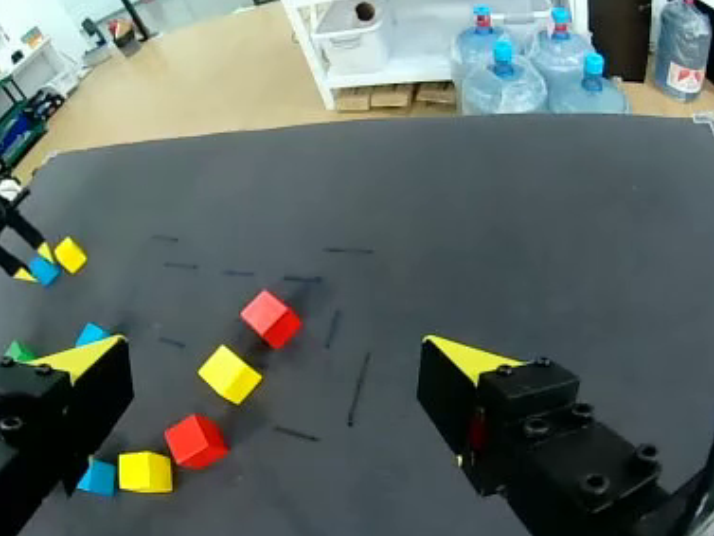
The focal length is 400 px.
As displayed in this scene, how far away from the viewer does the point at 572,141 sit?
1.146 feet

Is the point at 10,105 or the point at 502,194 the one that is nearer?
the point at 502,194

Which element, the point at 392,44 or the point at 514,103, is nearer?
the point at 514,103

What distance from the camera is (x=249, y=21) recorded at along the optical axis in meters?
2.827

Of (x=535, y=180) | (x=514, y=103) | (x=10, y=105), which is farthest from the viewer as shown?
(x=10, y=105)

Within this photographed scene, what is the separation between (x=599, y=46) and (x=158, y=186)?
4.775 ft

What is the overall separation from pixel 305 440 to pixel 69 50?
564.5cm

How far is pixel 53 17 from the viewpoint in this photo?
3.195 metres

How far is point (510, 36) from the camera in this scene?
1.071 m

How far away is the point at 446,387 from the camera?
0.100 m

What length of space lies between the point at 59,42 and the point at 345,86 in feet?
14.857

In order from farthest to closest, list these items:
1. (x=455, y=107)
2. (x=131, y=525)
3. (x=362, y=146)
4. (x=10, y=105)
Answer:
(x=10, y=105) > (x=455, y=107) > (x=362, y=146) > (x=131, y=525)

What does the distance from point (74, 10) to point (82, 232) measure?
16.756 feet

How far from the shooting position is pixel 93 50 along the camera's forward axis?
3.609 meters

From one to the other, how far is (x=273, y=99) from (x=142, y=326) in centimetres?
186.7

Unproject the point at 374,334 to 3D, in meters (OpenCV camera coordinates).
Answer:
(0.014, 0.051, 0.302)

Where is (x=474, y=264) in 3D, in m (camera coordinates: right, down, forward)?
(0.094, -0.001, 0.312)

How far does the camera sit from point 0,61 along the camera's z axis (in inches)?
109.04

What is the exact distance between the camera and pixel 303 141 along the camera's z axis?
0.453 meters

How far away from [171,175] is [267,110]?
5.162 feet

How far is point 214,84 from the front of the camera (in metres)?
2.274

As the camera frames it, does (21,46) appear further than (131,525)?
Yes

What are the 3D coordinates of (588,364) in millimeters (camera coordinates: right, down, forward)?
(164, 73, 244)
